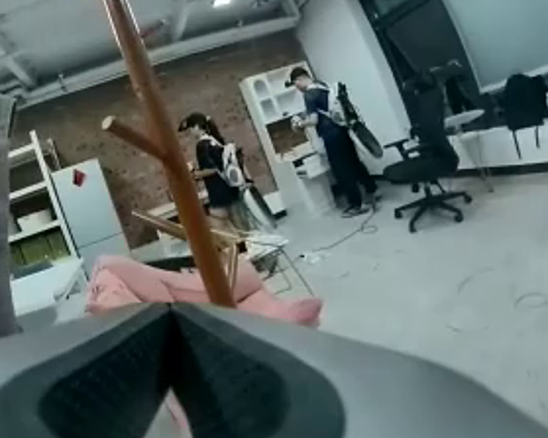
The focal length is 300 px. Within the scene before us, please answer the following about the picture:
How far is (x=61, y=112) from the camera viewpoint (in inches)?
105.28

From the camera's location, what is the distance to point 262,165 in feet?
12.307

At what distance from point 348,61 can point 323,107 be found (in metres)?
1.095

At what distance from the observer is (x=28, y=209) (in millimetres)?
2536

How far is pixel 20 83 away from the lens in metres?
2.156

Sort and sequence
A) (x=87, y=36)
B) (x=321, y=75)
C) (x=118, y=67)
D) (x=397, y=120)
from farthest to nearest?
(x=321, y=75)
(x=397, y=120)
(x=118, y=67)
(x=87, y=36)

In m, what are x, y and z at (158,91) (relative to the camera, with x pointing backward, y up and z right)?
(-0.314, 0.153, -0.135)

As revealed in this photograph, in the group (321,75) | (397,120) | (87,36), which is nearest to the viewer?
(87,36)

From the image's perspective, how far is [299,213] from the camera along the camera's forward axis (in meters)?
3.645

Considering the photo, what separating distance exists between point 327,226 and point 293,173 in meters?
0.704

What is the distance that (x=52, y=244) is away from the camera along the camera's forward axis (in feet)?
8.137

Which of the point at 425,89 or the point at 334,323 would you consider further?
the point at 425,89

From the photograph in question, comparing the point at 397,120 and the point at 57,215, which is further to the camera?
the point at 397,120

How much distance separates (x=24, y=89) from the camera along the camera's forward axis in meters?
2.209

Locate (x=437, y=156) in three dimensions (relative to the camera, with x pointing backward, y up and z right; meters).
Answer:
(-2.354, 0.446, 1.319)

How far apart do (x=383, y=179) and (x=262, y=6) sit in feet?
9.066

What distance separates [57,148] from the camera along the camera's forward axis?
8.910ft

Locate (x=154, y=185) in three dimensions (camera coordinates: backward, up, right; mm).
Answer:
(-3227, 361, -1369)

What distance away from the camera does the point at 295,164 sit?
334.0 centimetres

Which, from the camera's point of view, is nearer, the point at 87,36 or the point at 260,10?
the point at 87,36

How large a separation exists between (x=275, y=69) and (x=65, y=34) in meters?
2.676

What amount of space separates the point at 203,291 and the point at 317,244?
5.482 feet

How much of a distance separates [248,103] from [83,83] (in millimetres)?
2025
